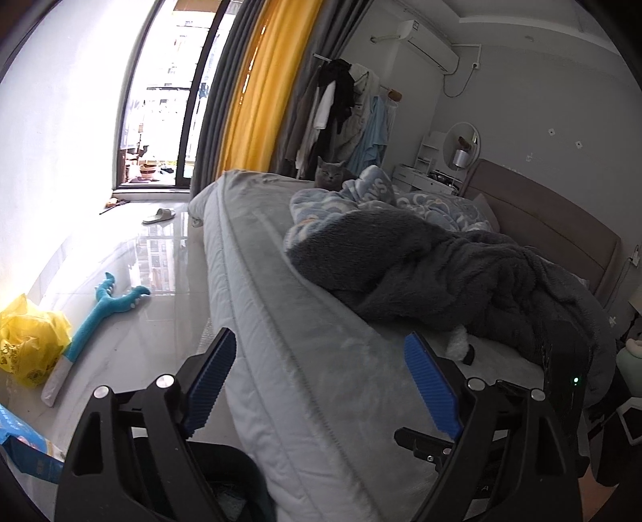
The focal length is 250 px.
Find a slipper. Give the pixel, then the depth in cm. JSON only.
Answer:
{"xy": [159, 216], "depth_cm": 136.5}

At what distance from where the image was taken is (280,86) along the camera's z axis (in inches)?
56.59

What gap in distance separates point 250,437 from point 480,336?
1.489 feet

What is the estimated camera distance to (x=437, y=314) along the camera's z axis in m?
0.33

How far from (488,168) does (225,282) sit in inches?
88.95

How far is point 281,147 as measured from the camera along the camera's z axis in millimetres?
1724

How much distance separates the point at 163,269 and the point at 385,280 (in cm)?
104.4

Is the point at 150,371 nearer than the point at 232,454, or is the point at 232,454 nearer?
the point at 232,454

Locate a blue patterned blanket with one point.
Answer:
(361,197)

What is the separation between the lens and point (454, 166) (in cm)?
203.8

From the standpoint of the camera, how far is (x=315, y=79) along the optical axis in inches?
55.04

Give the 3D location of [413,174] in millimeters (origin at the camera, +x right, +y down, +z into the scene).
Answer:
(926, -905, 2196)

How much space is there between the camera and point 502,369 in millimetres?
323

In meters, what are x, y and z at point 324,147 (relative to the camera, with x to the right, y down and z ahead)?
(0.032, -0.881, 1.689)

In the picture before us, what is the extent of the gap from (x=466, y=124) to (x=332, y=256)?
2.54m

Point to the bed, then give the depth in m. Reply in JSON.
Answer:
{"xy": [305, 361], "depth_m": 0.268}

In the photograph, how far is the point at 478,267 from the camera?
38.2 cm

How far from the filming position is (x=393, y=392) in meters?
0.24

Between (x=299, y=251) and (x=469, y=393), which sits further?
(x=299, y=251)

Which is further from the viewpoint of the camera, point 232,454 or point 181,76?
point 181,76
